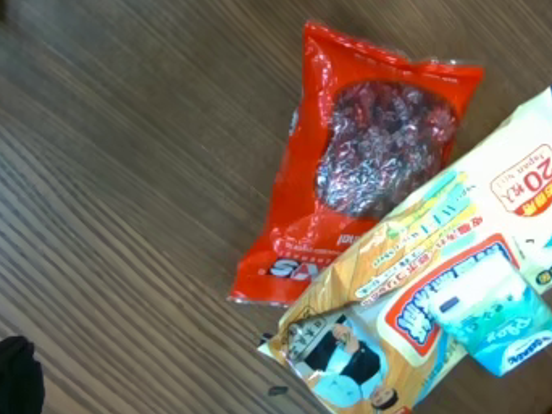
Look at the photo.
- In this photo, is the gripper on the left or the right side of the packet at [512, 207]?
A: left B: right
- A
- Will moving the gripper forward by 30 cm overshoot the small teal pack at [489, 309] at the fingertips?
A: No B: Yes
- B
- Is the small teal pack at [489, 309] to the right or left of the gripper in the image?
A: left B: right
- B
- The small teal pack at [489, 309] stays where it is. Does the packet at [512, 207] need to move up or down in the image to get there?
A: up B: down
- B
